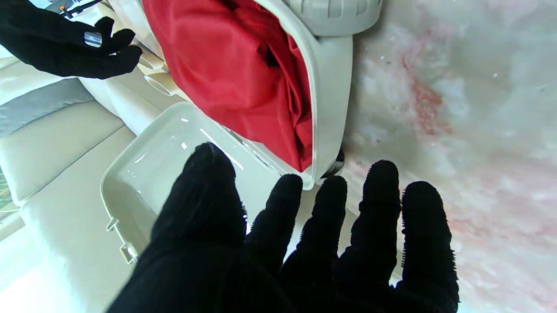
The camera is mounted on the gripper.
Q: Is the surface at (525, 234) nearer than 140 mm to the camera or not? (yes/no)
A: No
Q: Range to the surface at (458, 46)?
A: 131 mm
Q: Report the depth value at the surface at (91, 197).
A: 410 mm
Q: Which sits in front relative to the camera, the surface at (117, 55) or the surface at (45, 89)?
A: The surface at (117, 55)
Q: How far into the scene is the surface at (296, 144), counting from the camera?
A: 240 mm
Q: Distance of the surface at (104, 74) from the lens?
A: 293 mm
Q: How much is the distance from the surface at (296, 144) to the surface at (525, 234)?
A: 191 mm
